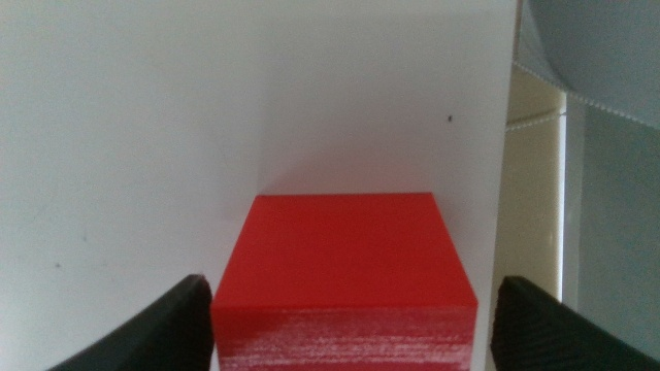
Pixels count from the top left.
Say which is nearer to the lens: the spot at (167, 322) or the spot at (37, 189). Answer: the spot at (167, 322)
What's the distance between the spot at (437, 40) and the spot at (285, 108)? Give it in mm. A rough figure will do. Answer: 43 millimeters
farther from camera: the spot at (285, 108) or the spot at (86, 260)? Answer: the spot at (86, 260)
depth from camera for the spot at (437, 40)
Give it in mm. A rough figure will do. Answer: 118 millimeters
